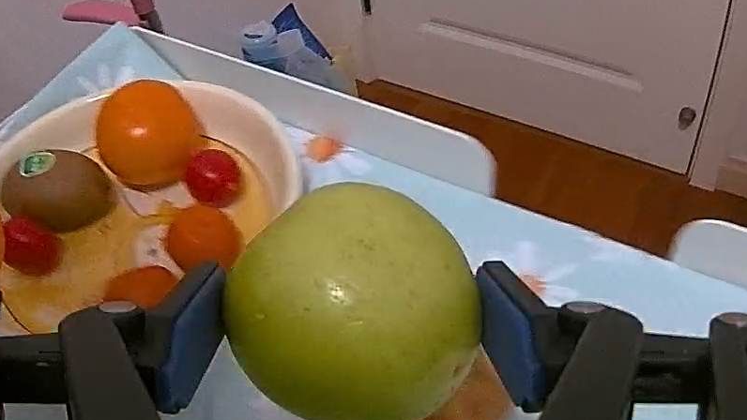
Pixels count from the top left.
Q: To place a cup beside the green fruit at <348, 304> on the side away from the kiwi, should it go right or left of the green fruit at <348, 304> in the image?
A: right
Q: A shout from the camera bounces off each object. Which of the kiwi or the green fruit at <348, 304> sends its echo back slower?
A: the kiwi
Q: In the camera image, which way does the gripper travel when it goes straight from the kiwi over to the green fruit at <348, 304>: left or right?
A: right
